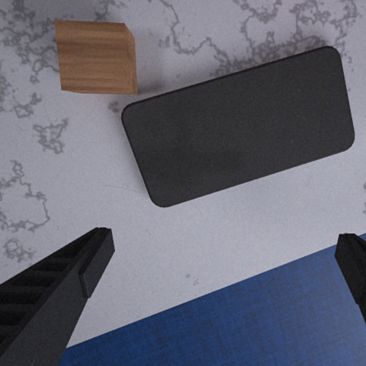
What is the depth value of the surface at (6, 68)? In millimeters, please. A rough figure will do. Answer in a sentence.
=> The surface at (6, 68) sits 222 mm from the camera.
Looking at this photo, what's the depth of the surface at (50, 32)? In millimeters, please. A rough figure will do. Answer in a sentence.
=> The range from the camera to the surface at (50, 32) is 216 mm.
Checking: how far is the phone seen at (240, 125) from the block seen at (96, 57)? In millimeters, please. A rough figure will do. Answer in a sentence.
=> The estimated distance from the block seen at (96, 57) to the phone seen at (240, 125) is 99 mm.
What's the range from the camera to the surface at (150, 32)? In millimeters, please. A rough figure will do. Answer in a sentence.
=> From the viewpoint of this photo, the surface at (150, 32) is 214 mm away.
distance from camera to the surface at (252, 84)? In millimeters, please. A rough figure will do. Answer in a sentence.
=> The depth of the surface at (252, 84) is 212 mm.
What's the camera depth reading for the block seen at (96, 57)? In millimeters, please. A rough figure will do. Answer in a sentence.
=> The z-distance from the camera to the block seen at (96, 57) is 184 mm.
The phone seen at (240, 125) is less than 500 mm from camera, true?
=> Yes
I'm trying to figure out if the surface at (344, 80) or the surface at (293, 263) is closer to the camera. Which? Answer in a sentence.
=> Of the surface at (293, 263) and the surface at (344, 80), the one nearer the lens is the surface at (344, 80).
